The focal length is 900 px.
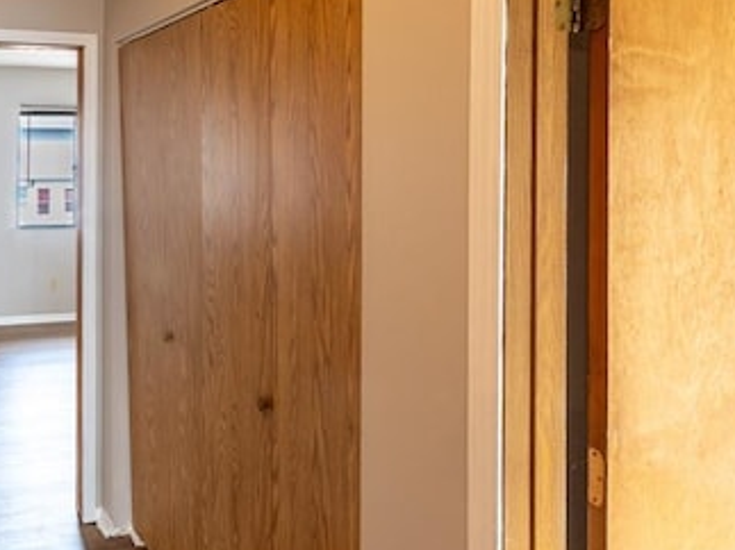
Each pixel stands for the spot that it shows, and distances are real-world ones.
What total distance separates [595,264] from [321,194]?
28.4 inches

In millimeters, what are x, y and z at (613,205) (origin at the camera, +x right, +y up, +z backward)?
(368, 102, -1382)

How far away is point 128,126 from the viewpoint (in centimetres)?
362

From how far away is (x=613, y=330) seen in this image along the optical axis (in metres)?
1.37

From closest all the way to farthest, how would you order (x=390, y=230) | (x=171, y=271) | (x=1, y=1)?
(x=390, y=230) → (x=171, y=271) → (x=1, y=1)

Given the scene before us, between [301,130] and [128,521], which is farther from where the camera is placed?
[128,521]

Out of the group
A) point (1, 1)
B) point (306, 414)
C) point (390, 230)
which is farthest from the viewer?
point (1, 1)

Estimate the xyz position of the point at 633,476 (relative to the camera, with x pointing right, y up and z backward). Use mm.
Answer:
(405, -308, -1368)

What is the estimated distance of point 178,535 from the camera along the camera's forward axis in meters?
3.08

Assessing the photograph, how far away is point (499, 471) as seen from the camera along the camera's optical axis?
54.5 inches

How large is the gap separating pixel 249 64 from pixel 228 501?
46.1 inches

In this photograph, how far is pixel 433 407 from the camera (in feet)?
5.04

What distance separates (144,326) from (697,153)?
2.45 meters

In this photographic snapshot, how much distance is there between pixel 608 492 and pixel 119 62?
3.03 metres

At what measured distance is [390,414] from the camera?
5.47ft

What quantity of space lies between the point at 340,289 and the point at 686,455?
767 millimetres

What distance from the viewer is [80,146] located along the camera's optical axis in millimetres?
3979

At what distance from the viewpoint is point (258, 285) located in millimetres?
2233

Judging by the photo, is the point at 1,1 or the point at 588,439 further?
the point at 1,1

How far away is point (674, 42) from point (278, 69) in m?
1.01

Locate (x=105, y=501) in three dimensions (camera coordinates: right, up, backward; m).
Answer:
(-1.17, -1.01, -3.92)

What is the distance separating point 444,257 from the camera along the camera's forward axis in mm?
1518

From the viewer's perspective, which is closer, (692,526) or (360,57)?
(692,526)
